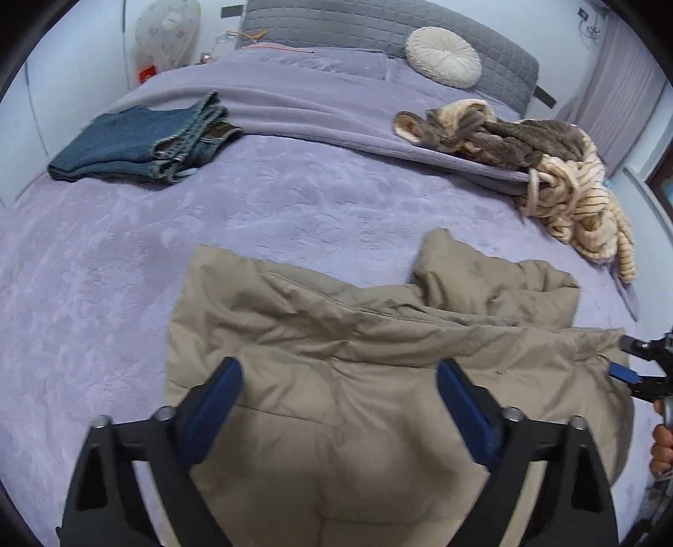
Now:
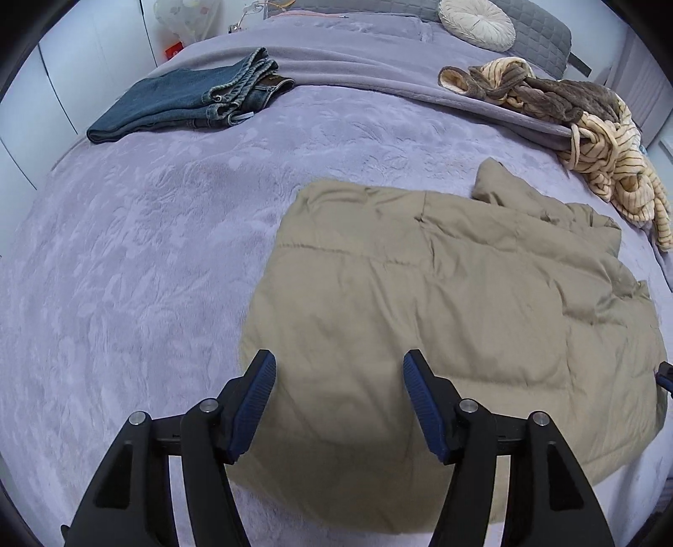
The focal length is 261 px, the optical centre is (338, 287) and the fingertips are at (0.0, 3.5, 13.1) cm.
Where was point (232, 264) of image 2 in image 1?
[159, 356]
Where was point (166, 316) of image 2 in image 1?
[108, 397]
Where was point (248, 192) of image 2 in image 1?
[178, 272]
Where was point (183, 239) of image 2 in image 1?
[119, 320]
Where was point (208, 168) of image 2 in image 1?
[143, 242]
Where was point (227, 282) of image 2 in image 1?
[155, 373]
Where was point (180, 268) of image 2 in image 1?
[116, 351]
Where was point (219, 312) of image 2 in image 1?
[150, 400]
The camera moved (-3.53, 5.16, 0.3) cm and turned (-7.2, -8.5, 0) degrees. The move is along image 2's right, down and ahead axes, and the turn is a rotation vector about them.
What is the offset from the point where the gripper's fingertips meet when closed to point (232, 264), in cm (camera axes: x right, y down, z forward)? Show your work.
Match in image 1: (159, 356)
Lens distortion: too large to triangulate
Depth ≈ 20.3 cm
Right of the camera ≈ -8.8 cm
Down from the camera ≈ -1.9 cm
Offset = (right, down, depth) − fingertips = (-8.8, -1.9, 20.3) − (0.0, 3.5, 13.1) = (-8.8, -5.4, 7.2) cm
Would closing now pinch that exact spot? no
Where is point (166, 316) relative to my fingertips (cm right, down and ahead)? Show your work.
Match in image 1: (108, 397)
Lens distortion: too large to triangulate
Depth ≈ 18.3 cm
Right of the camera ≈ -14.4 cm
Down from the camera ≈ 2.4 cm
Offset = (right, down, depth) − fingertips = (-14.4, 2.4, 18.3) − (0.0, 3.5, 13.1) = (-14.4, -1.1, 5.2) cm
Would closing now pinch that exact spot? no
